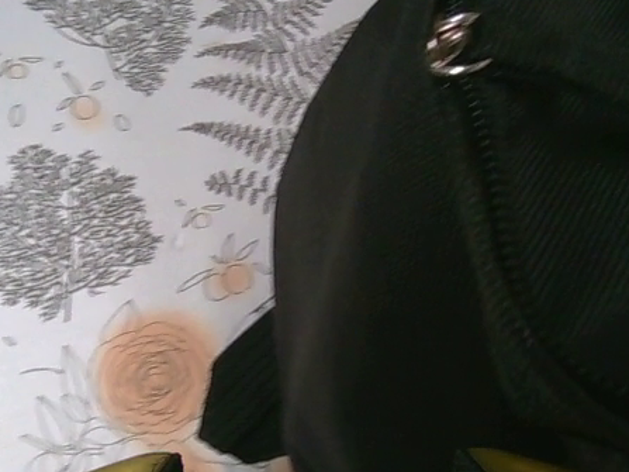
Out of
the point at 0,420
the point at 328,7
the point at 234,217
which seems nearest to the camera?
the point at 0,420

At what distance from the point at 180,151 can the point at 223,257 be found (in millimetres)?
42

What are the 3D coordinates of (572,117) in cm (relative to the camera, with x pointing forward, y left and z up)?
(7.5, -3.5, 1.6)

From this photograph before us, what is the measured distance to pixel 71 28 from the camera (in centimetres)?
20.4

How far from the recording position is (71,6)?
206 millimetres

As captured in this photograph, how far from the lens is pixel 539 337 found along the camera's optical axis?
70 millimetres

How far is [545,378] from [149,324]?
0.144 metres

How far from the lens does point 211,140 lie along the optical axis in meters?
0.206

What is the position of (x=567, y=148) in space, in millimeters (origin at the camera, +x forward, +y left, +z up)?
(74, -34, 12)

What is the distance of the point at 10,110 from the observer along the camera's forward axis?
19.2 cm

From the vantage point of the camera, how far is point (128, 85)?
0.669ft

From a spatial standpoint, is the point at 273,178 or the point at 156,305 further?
the point at 273,178

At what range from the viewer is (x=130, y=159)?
7.77 inches

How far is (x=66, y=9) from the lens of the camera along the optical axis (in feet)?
0.673

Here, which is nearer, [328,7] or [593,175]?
[593,175]

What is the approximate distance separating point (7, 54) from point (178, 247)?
0.298 feet

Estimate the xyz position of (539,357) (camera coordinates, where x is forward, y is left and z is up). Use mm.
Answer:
(70, -29, -16)

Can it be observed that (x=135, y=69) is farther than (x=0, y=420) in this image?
Yes

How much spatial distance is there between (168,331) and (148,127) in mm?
74

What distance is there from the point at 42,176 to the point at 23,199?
10 mm

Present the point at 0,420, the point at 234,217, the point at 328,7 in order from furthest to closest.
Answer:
1. the point at 328,7
2. the point at 234,217
3. the point at 0,420

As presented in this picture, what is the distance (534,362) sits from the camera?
0.070 meters
